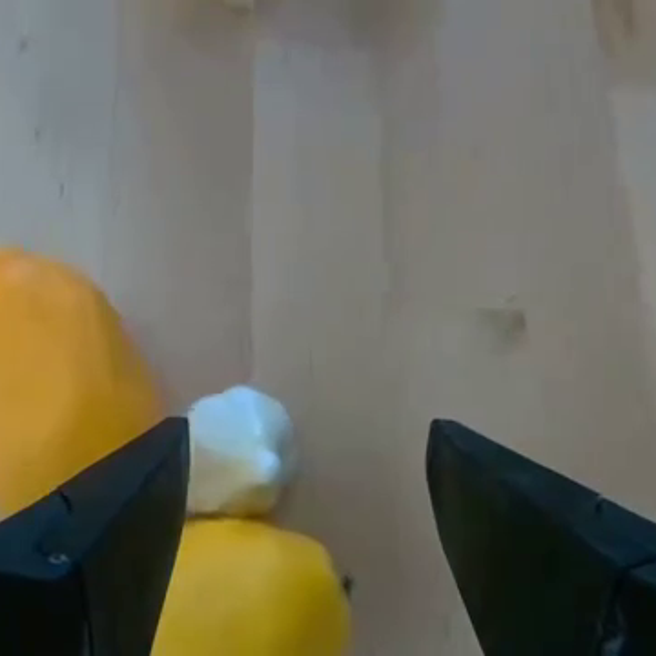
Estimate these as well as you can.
the garlic bulb seen at (237,452) forward distance from tips along the tool axis (cm): 3.6
the garlic bulb seen at (237,452) offset left or right of the jaws (cm): left by 1.6
the garlic bulb seen at (237,452) vertical alignment error from the tool axis, hand camera (cm): down by 2.5
